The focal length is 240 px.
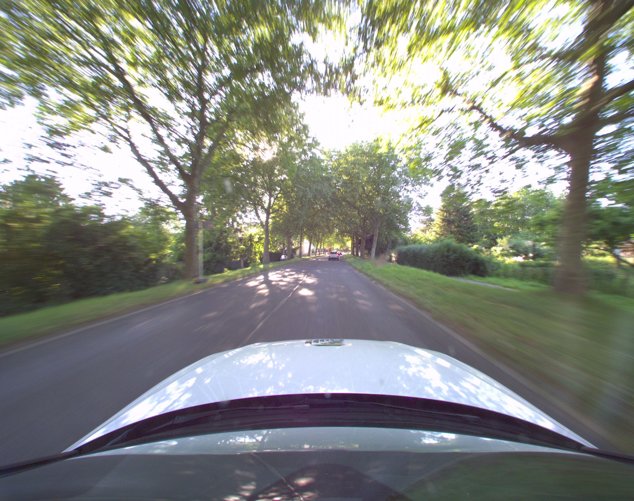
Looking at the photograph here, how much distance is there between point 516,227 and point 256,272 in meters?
15.5

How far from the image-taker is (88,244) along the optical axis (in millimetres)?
11668

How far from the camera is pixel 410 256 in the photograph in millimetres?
29947

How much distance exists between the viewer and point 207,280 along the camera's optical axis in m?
11.4

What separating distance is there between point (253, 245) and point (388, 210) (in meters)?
21.7

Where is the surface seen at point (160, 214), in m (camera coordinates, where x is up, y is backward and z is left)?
(2.01, -14.06, 9.53)

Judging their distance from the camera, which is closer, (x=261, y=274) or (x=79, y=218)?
(x=79, y=218)

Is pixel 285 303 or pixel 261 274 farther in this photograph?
pixel 261 274

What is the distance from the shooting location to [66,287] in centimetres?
1173

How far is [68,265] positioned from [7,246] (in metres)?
2.15

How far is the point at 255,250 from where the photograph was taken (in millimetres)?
44131

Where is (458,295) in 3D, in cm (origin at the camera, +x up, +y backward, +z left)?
(-123, -631, -364)

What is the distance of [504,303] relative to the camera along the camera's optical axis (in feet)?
19.3

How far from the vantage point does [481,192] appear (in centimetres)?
1346

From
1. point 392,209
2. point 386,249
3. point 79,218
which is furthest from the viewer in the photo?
point 386,249

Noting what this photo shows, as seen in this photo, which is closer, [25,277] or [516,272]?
[25,277]

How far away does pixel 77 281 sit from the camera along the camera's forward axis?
39.4ft

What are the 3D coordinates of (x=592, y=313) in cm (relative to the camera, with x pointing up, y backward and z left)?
(-124, -467, -533)

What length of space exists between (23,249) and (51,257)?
2.04 metres

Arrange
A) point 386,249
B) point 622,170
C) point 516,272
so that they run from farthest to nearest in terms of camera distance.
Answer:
point 386,249 → point 516,272 → point 622,170

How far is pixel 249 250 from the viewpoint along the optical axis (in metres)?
37.0

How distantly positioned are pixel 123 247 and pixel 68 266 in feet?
8.66

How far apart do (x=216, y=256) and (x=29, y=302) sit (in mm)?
16931
